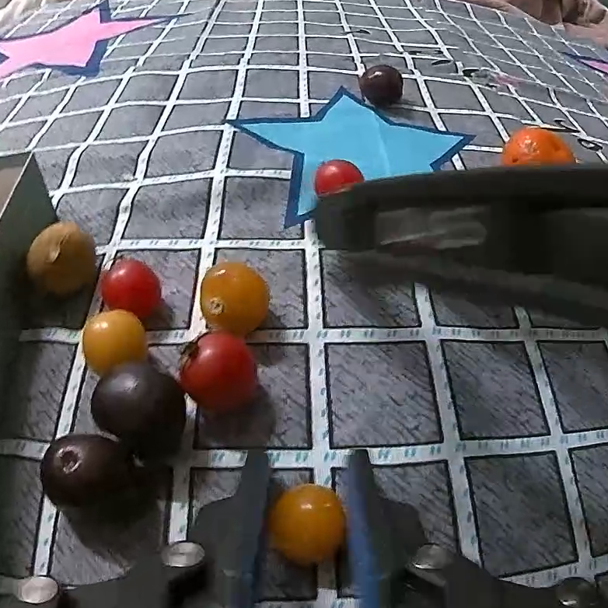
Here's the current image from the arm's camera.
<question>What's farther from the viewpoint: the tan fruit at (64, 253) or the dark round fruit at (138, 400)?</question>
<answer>The tan fruit.</answer>
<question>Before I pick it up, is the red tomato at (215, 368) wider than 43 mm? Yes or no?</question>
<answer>No.</answer>
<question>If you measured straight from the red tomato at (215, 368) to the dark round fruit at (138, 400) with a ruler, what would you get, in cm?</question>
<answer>~2.3 cm.</answer>
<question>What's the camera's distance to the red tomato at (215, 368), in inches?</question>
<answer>~5.0 in.</answer>
